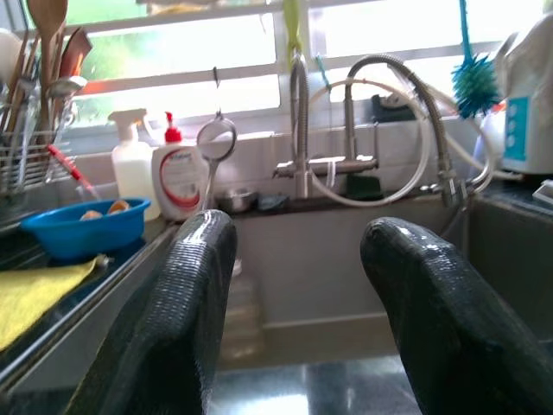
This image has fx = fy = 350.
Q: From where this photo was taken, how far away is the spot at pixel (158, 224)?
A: 593 mm or so.
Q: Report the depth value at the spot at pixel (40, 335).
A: Roughly 274 mm from the viewpoint.
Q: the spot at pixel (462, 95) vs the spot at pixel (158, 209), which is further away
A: I think the spot at pixel (158, 209).
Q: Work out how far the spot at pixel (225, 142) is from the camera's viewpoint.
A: Estimated at 632 mm.
